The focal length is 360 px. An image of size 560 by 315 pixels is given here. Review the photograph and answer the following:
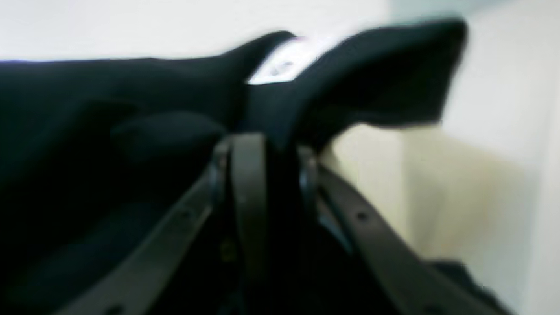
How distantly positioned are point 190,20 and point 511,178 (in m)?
0.229

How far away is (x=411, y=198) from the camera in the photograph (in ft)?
0.712

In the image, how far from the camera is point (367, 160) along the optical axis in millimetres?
221

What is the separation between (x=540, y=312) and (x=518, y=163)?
0.306 ft

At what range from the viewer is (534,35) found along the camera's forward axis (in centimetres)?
26.6

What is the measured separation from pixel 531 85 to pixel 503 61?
0.99 inches

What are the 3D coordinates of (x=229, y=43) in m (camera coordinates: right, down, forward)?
(-0.032, -0.071, 0.230)

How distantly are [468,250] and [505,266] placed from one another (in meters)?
0.025

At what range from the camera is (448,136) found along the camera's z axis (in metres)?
0.233

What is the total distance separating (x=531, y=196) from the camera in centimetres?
22.9

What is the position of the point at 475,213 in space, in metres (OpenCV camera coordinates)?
(0.121, 0.035, 0.220)

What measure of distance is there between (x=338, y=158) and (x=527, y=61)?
0.160 m

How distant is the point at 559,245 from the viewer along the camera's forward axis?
222 mm

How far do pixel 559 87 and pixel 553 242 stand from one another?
0.364ft

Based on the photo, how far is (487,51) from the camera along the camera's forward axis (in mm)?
256

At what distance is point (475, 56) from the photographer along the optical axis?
0.830ft

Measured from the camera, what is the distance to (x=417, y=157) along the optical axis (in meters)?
0.225

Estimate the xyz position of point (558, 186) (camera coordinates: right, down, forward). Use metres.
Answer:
(0.183, 0.019, 0.234)
